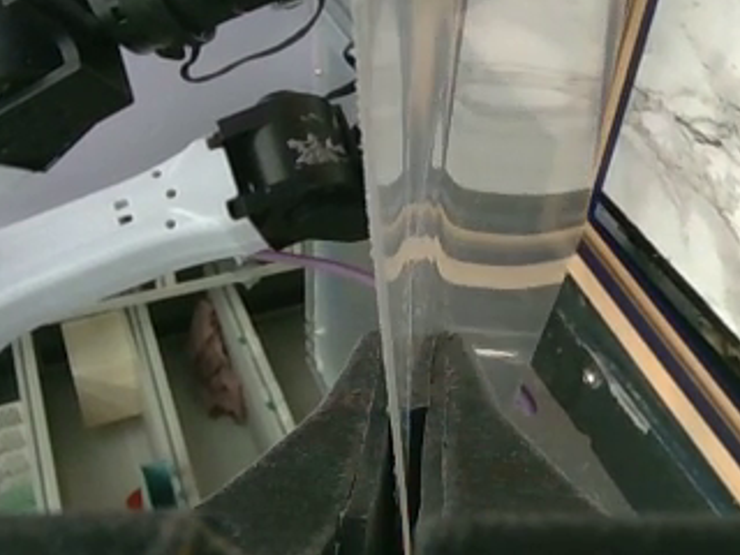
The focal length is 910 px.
Query: For the point at 738,463 and the point at 255,475, which is farther from the camera?
Result: the point at 738,463
Query: Find the distance between the point at 627,341 and the camera. Report lengths in centimetres.
Result: 43.6 cm
Query: Find the depth of the point at 317,290. Report lengths in centimetres.
Result: 105.4 cm
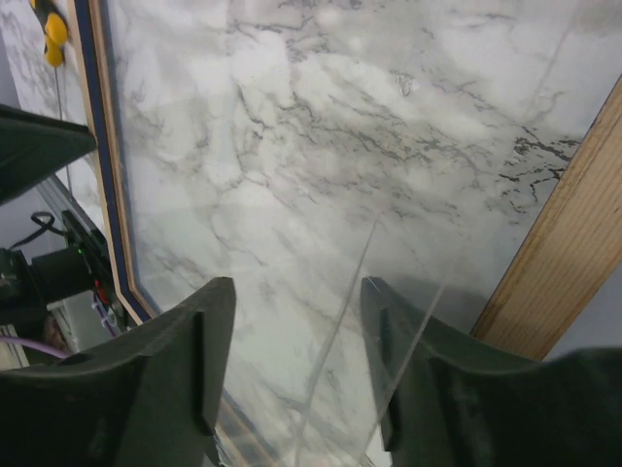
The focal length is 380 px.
Query: For the point at 501,232 and the point at 173,348, which is farther from the camera?
Result: the point at 501,232
Query: Find the distance between the point at 420,33 and the camera. Report lengths in centimetres.
Result: 11.5 cm
Query: Find the depth of the point at 589,217. Report lengths in centimetres.
Result: 9.6 cm
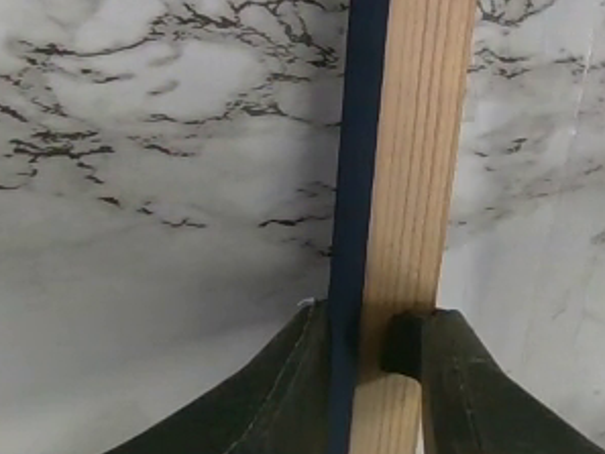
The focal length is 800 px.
Query: For the point at 237,233 and the point at 548,343, which is farther from the camera?
Result: the point at 548,343
Query: Find the distance between the point at 544,428 and the camera. Report lengths in centimetres.
Result: 8.6 cm
Query: Find the depth of the point at 320,316. Report lengths in centimetres.
Result: 13.8 cm
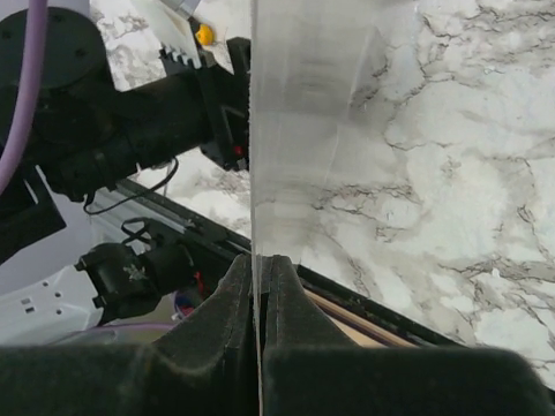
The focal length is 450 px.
Query: For the point at 450,87 and the point at 90,98, which is farther from the camera?
Result: the point at 450,87
Query: Find the distance between the point at 527,340 and the camera. Report lengths in centimetres.
Result: 33.0 cm
Query: Find the depth of the point at 347,267. Report lengths in centimetres.
Result: 43.4 cm
